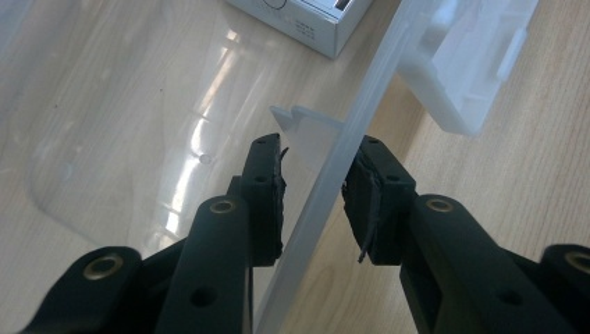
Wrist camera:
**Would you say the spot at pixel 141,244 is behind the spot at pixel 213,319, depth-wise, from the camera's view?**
Yep

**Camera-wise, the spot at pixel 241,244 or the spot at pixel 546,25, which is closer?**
The spot at pixel 241,244

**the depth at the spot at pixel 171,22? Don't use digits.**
One hundred eighty-nine millimetres

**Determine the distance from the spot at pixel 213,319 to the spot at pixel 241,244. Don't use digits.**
Eighteen millimetres

